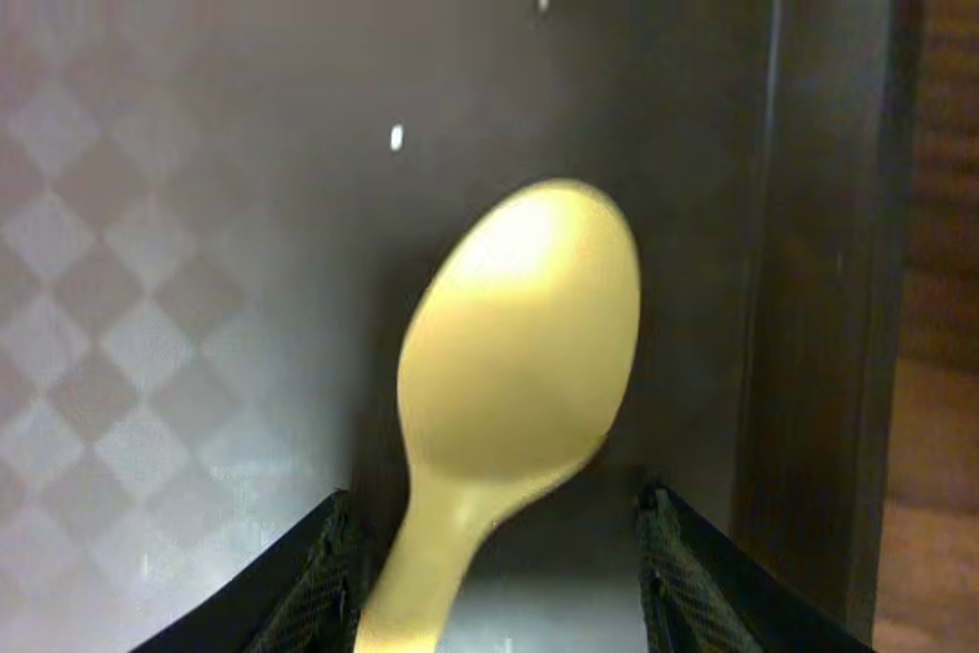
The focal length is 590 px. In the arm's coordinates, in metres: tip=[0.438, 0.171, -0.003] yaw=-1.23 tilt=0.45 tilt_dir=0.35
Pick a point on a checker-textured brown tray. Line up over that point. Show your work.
Checker-textured brown tray: at (95, 272)
Going straight down, the gripper lands at: (486, 539)
Offset right in the image ≈ -0.067 m
Offset up in the image ≈ 0.043 m
Image right, in the arm's axes = (cos(yaw), sin(yaw)) = (cos(-1.23), sin(-1.23)) = (0.334, -0.942)
Image up, in the arm's axes = (-sin(yaw), cos(yaw)) = (0.942, 0.334)
Move = offset right × image right + offset up × image up = -0.067 × (0.334, -0.942) + 0.043 × (0.942, 0.334) = (0.018, 0.077) m
Target = tip + move = (0.438, 0.171) + (0.018, 0.077) = (0.456, 0.248) m
Length of the move = √(0.018² + 0.077²) = 0.079 m
Lined up already (within 0.02 m)? 0.079 ≥ 0.02, so no
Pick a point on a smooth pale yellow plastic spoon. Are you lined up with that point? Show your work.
Smooth pale yellow plastic spoon: at (515, 345)
Going straight down, the gripper lands at: (486, 539)
Offset right in the image ≈ 0.005 m
Offset up in the image ≈ 0.031 m
Image right, in the arm's axes = (cos(yaw), sin(yaw)) = (cos(-1.23), sin(-1.23)) = (0.334, -0.942)
Image up, in the arm's axes = (-sin(yaw), cos(yaw)) = (0.942, 0.334)
Move = offset right × image right + offset up × image up = 0.005 × (0.334, -0.942) + 0.031 × (0.942, 0.334) = (0.031, 0.006) m
Target = tip + move = (0.438, 0.171) + (0.031, 0.006) = (0.469, 0.177) m
Length of the move = √(0.031² + 0.006²) = 0.032 m
Lined up (within 0.02 m)? 0.032 ≥ 0.02, so no
